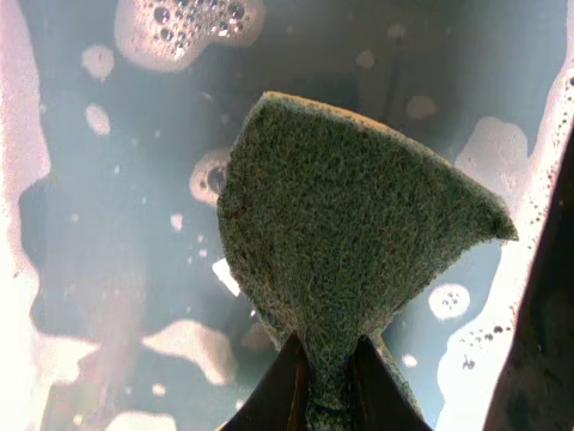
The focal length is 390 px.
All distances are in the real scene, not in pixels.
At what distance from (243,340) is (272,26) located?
10.1 cm

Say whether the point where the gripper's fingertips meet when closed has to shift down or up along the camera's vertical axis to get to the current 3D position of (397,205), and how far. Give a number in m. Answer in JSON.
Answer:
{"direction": "up", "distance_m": 0.036}

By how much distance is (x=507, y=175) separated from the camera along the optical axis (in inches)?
4.59

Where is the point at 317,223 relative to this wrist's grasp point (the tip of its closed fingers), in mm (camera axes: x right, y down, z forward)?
(-2, -32, -9)

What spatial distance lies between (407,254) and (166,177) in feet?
0.251

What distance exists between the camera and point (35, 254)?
13.0cm

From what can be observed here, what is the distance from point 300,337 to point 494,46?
99 mm

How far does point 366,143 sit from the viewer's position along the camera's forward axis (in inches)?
3.31

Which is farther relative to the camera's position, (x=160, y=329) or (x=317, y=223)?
(x=160, y=329)

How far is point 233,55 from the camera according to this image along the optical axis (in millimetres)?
113

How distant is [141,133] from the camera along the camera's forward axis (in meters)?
0.120

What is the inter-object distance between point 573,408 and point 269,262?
3.80 inches

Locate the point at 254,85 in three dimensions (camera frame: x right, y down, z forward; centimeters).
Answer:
(-0.9, -3.8, 11.5)

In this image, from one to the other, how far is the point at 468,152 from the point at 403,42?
3.9 cm

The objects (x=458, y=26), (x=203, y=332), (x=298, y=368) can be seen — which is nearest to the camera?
(x=298, y=368)

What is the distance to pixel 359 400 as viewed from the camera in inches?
2.63

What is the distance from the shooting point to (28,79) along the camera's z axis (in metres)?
0.117

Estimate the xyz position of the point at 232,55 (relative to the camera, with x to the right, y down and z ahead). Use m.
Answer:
(-0.015, -0.046, 0.113)

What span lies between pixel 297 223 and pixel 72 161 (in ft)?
0.254

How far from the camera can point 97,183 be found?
124 millimetres

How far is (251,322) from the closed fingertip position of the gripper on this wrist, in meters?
0.045

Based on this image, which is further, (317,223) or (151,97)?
(151,97)

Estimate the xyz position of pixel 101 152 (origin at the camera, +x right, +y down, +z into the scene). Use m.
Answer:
(-0.055, -0.019, 0.122)

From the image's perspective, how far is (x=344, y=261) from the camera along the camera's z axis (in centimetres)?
8.5

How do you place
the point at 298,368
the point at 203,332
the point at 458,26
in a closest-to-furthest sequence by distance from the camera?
the point at 298,368 < the point at 458,26 < the point at 203,332

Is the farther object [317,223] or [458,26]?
[458,26]

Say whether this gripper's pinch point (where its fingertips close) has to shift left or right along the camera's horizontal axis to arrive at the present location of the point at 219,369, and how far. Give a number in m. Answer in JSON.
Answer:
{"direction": "left", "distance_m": 0.033}
